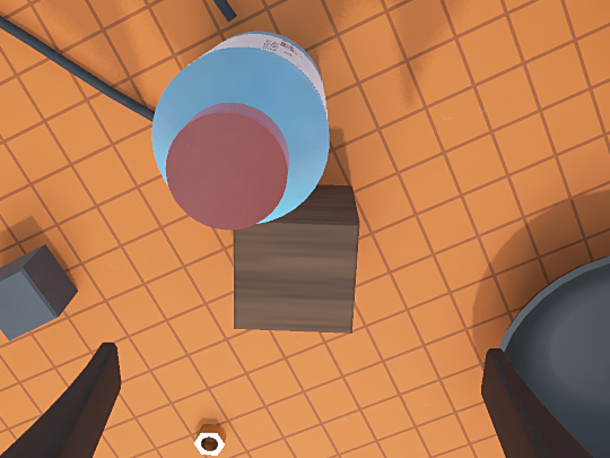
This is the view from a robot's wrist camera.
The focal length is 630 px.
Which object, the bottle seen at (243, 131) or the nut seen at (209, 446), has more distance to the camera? the nut
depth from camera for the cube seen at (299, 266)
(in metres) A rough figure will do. 0.23 m
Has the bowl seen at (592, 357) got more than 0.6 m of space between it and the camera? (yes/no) no
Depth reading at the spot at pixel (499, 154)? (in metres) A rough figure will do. 0.26 m
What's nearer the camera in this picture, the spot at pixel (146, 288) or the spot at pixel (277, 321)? the spot at pixel (277, 321)
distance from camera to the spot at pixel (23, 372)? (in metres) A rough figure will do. 0.30 m
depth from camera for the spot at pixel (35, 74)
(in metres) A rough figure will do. 0.25 m
